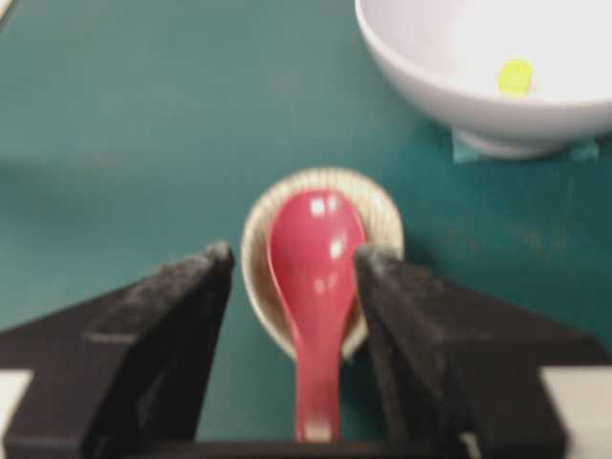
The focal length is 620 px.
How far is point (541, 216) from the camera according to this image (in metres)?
0.265

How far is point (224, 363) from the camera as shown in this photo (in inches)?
9.32

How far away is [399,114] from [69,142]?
0.574ft

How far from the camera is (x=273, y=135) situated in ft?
1.044

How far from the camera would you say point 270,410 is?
0.223m

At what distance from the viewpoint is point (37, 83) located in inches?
14.63

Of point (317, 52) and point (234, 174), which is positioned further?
point (317, 52)

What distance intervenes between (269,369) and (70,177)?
155 mm

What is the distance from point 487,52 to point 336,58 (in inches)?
3.27

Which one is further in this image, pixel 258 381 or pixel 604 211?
pixel 604 211

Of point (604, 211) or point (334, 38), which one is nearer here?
point (604, 211)

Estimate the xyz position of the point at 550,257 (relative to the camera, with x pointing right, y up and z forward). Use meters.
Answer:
(0.100, -0.008, 0.251)

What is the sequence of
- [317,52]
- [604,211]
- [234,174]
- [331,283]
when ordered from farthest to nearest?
[317,52]
[234,174]
[604,211]
[331,283]

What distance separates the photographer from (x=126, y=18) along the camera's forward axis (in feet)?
1.345

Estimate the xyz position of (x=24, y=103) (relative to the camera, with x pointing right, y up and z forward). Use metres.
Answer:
(-0.161, 0.078, 0.359)

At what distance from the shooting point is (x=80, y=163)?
32.0 cm

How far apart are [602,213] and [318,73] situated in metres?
0.167

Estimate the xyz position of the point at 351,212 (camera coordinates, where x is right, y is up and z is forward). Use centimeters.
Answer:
(2.0, 1.0, 24.7)

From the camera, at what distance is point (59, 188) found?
1.015ft

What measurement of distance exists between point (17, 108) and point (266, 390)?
23.7 centimetres

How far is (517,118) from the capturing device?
0.232 metres

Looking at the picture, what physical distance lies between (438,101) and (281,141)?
9.4 centimetres

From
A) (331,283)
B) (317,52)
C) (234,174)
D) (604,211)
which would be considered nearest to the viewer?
(331,283)
